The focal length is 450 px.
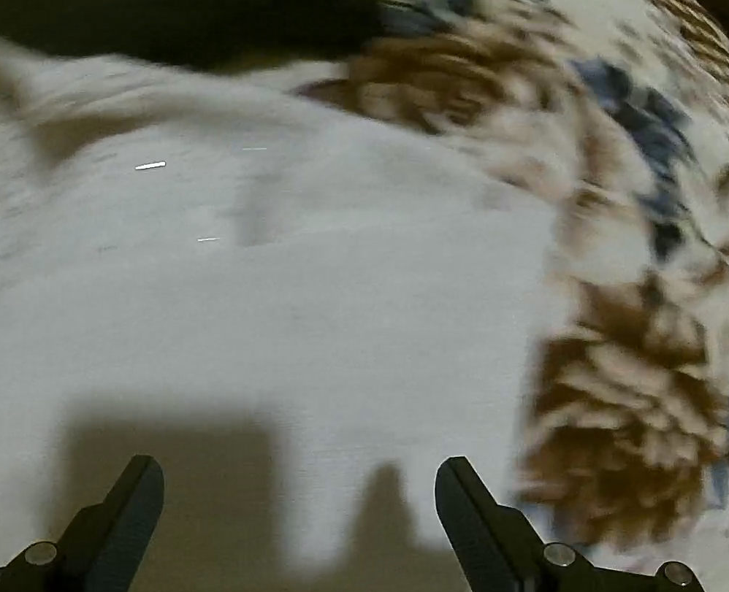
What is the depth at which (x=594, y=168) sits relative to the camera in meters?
0.252

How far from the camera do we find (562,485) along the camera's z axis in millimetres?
203

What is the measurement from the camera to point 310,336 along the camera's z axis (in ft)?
0.638

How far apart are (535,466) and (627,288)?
117 mm

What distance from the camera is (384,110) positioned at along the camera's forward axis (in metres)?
0.243

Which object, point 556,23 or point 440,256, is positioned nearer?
point 440,256

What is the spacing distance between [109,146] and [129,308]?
96 mm

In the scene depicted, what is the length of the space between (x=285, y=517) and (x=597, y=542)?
0.170 meters

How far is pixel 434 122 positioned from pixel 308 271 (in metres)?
0.119

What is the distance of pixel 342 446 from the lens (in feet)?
0.596

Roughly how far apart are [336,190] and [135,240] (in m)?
0.101

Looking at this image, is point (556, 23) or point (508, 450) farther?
point (556, 23)

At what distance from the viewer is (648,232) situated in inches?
9.74

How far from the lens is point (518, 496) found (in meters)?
0.202

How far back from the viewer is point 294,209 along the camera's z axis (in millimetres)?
208

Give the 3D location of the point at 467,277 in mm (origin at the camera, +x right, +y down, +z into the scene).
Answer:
(48, -9, 208)

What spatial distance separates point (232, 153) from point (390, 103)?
9.5 centimetres

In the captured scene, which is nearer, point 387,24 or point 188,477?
point 188,477

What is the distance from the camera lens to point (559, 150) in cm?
25.2

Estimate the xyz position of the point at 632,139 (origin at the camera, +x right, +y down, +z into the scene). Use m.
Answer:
(0.191, -0.112, 0.264)

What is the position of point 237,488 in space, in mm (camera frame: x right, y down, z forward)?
(-51, 80, 171)
